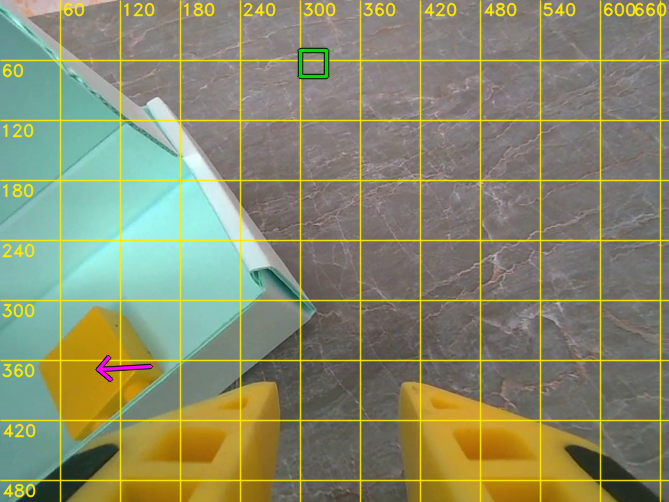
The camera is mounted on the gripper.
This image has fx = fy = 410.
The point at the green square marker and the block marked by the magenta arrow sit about 23.5cm from each other.
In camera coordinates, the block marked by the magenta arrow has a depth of 14.9cm.
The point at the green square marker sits 28.9cm from the camera.
